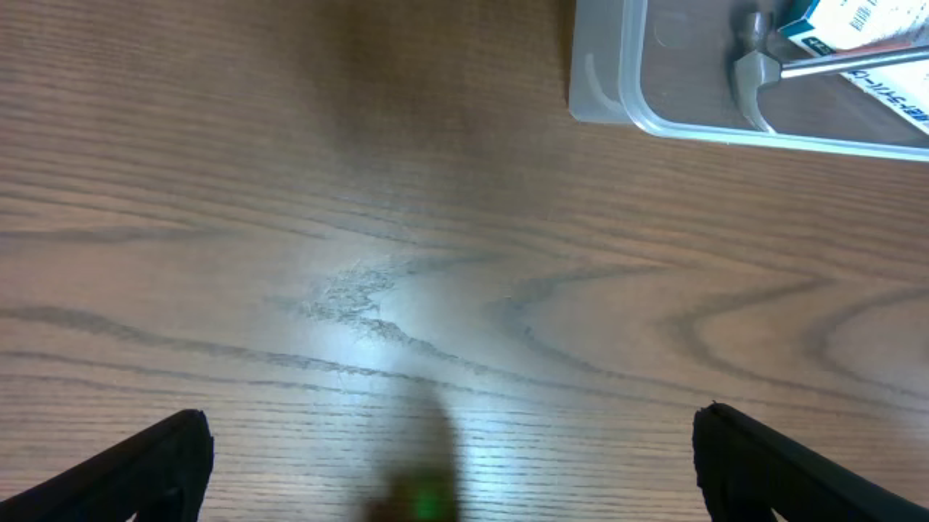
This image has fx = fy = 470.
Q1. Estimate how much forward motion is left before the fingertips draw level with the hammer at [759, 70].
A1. Approx. 21.3 centimeters.

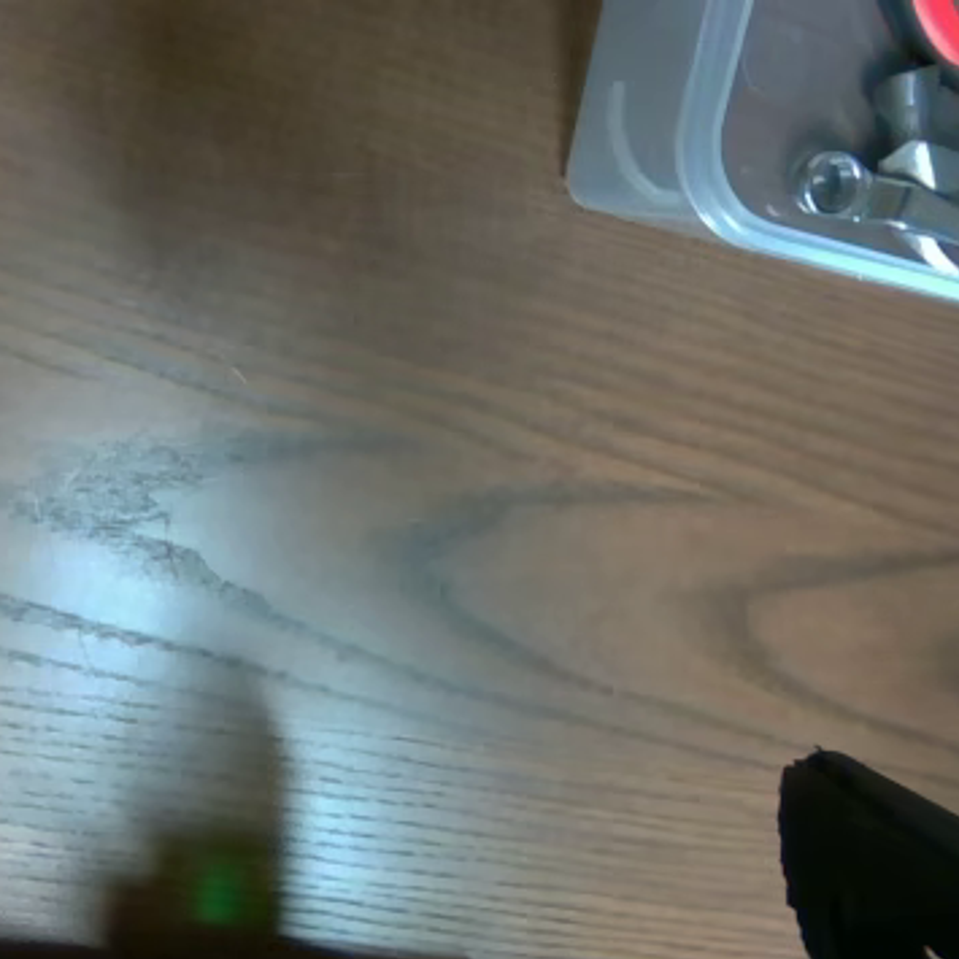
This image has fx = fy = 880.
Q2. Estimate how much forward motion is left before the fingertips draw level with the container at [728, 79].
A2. Approx. 10.2 centimeters.

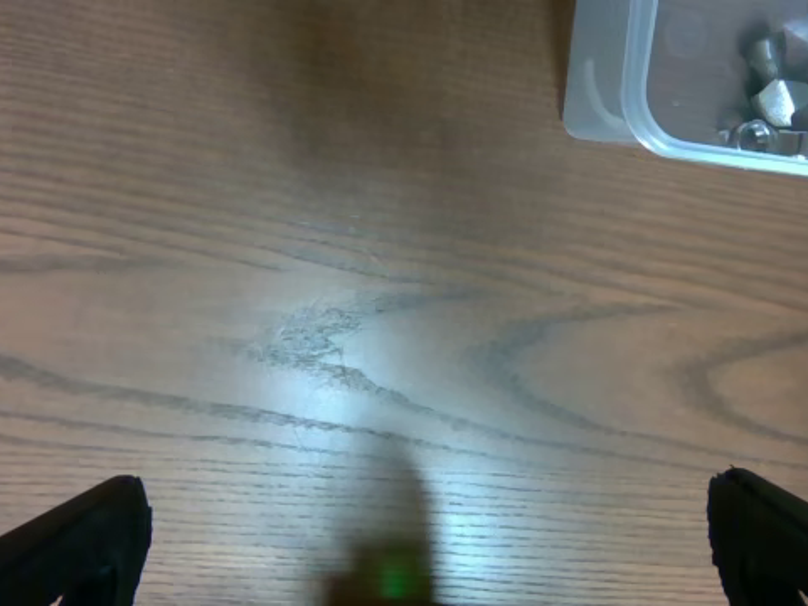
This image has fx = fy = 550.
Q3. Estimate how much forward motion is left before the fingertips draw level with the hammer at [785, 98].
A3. Approx. 20.0 centimeters.

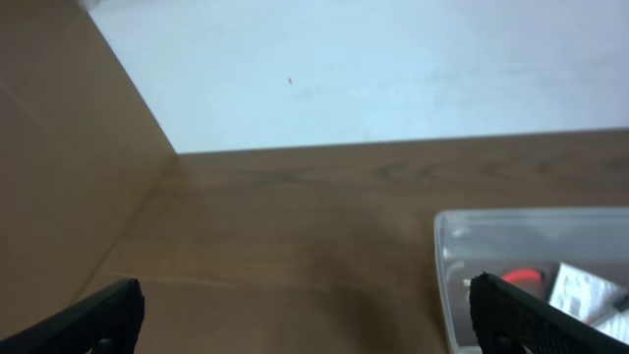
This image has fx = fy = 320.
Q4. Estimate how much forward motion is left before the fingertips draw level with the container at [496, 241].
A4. Approx. 29.9 centimeters.

